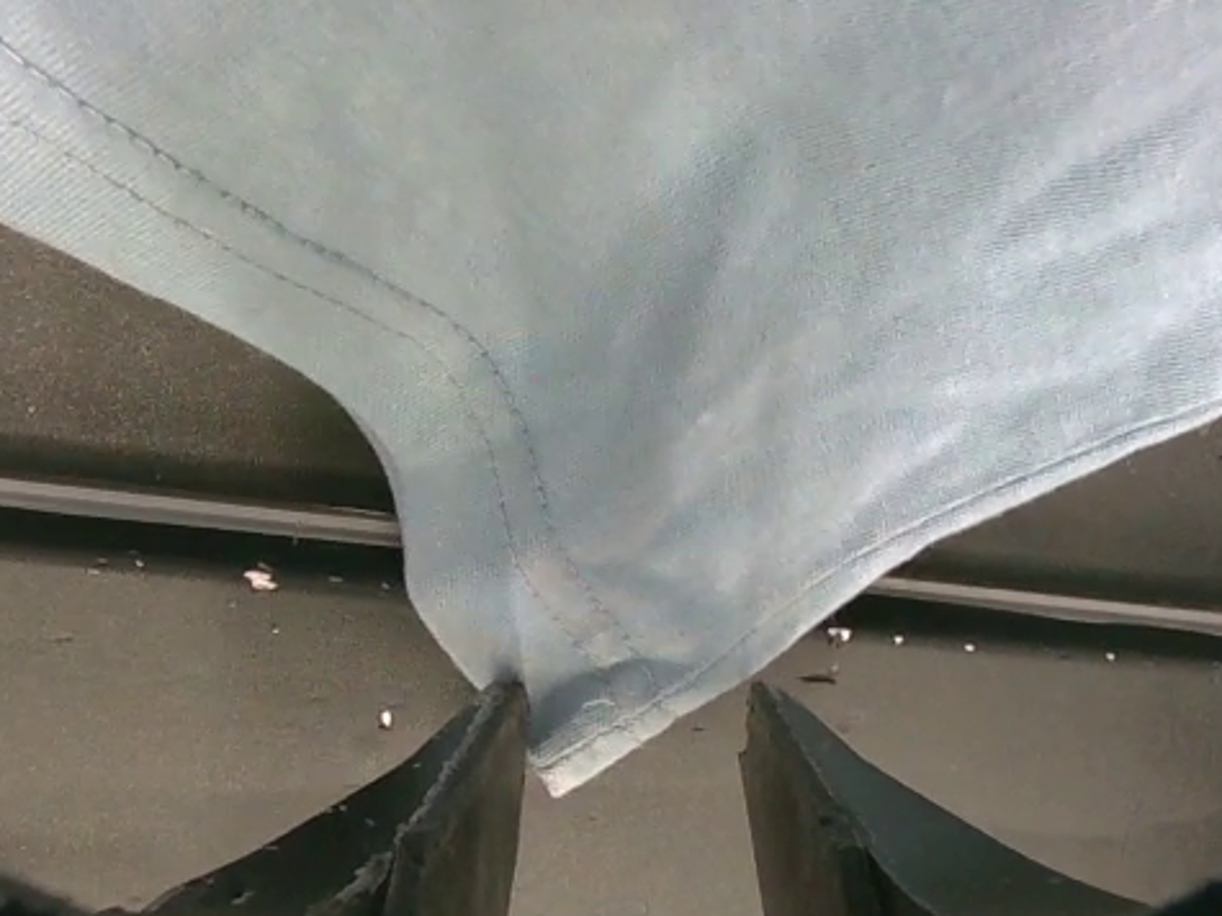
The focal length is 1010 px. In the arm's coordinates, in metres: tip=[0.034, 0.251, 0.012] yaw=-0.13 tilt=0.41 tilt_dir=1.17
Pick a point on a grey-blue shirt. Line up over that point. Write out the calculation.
Grey-blue shirt: at (711, 286)
Where the gripper would land: (630, 705)
Error right in the image ~ 0.011 m
Error up in the image ~ 0.061 m
Image right, in the arm's axes = (cos(yaw), sin(yaw)) = (cos(-0.13), sin(-0.13)) = (0.992, -0.130)
Image up, in the arm's axes = (-sin(yaw), cos(yaw)) = (0.130, 0.992)
Move = error right * image right + error up * image up = 0.011 * (0.992, -0.130) + 0.061 * (0.130, 0.992) = (0.019, 0.059) m
Target = tip + move = (0.034, 0.251) + (0.019, 0.059) = (0.053, 0.310) m
Length of the move = sqrt(0.019**2 + 0.059**2) = 0.062 m
Lined up to begin with (within 0.02 m)? 0.062 >= 0.02, so no
